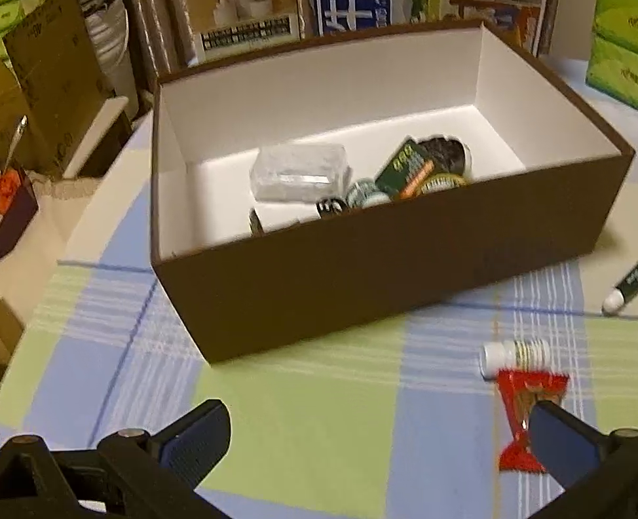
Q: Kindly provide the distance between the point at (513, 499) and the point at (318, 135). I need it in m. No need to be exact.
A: ~0.40 m
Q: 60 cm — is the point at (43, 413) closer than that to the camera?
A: Yes
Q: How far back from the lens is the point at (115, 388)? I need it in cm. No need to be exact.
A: ~35 cm
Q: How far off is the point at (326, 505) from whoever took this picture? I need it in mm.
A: ~278 mm
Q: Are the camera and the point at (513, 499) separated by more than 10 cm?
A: Yes
